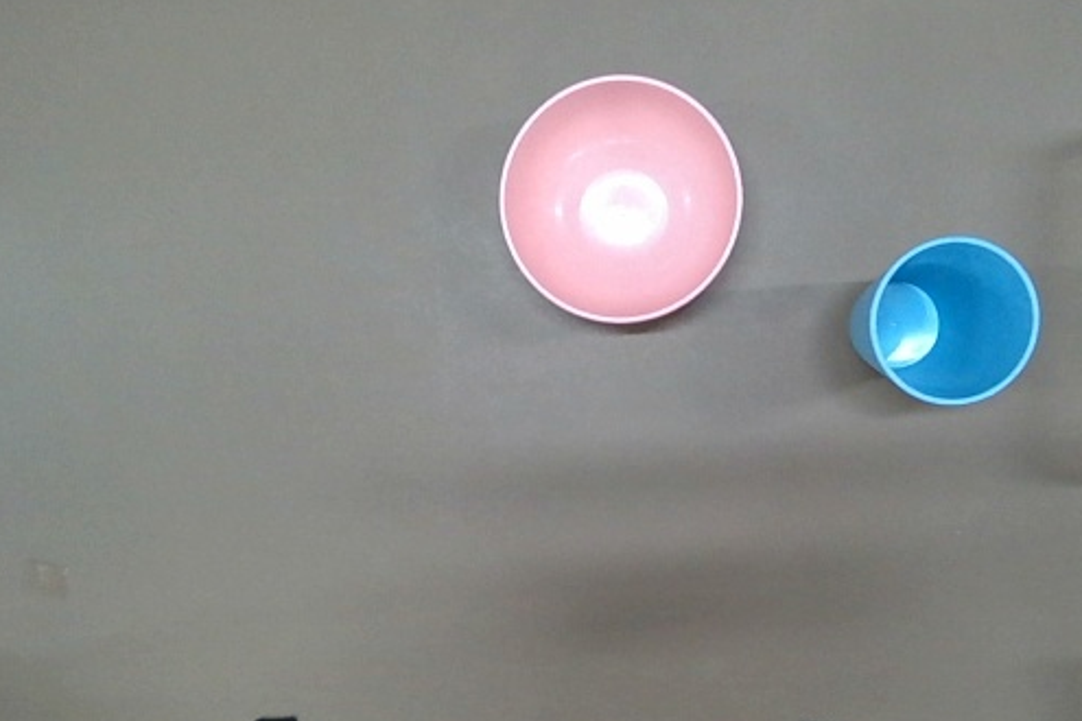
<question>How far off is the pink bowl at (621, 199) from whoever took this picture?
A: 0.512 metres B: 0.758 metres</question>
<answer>A</answer>
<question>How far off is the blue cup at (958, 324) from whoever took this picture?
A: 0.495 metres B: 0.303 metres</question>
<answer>A</answer>
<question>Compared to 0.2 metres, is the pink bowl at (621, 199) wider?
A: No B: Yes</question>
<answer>A</answer>
